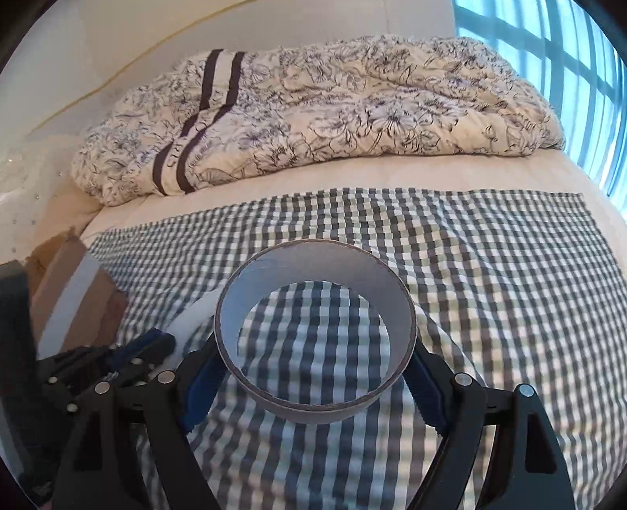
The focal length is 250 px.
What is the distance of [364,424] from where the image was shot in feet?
0.507

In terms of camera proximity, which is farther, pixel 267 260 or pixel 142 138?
pixel 142 138

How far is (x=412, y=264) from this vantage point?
0.246 metres

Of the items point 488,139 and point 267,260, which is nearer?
point 267,260

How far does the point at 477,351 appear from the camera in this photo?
0.164m

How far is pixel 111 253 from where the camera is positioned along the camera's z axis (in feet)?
1.320

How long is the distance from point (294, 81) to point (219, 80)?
266mm

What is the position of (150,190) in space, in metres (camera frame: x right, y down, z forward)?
(-0.432, -0.176, 0.535)

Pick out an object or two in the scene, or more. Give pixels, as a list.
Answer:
- grey ring [315,329]

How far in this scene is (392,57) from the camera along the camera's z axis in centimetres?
48.5

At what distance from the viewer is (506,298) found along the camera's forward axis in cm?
18.7

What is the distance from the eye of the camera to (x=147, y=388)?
6.1cm

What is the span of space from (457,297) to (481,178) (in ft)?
0.820

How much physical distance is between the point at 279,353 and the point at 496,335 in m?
0.198

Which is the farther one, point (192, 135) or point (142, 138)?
point (142, 138)

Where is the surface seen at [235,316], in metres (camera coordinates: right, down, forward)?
(-0.037, 0.029, 0.111)

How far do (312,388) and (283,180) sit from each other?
35.5 cm

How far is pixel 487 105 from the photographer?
0.342 meters
